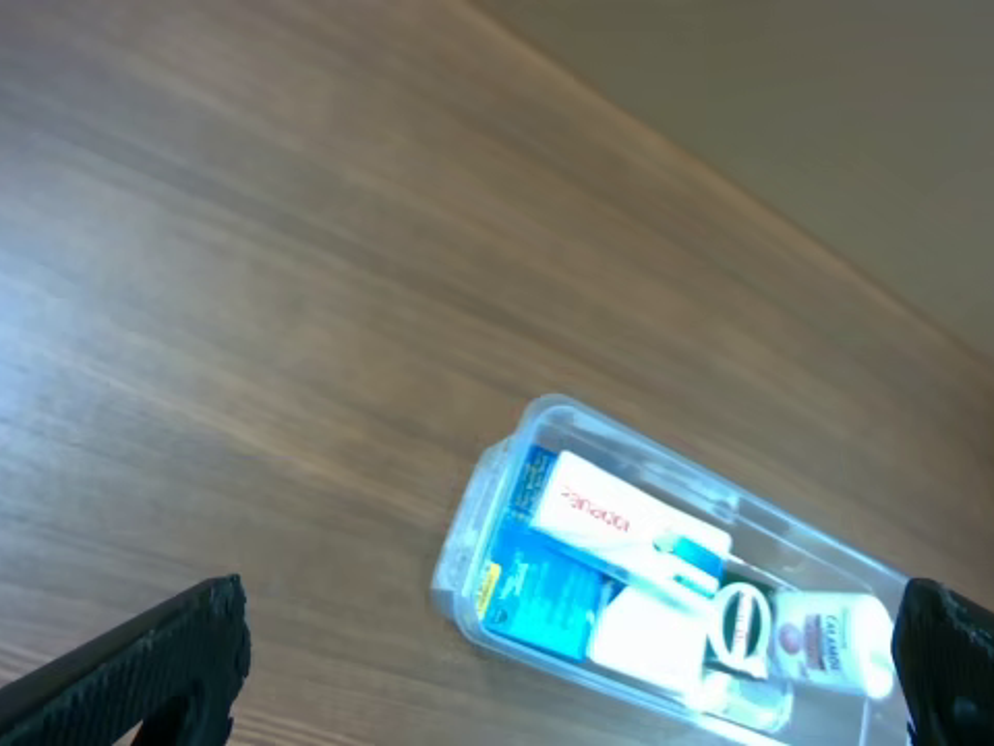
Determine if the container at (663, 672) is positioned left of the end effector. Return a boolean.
False
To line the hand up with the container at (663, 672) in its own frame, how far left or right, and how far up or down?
Right 2.1 inches and down 10.7 inches
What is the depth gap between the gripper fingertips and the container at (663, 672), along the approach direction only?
8.5 inches
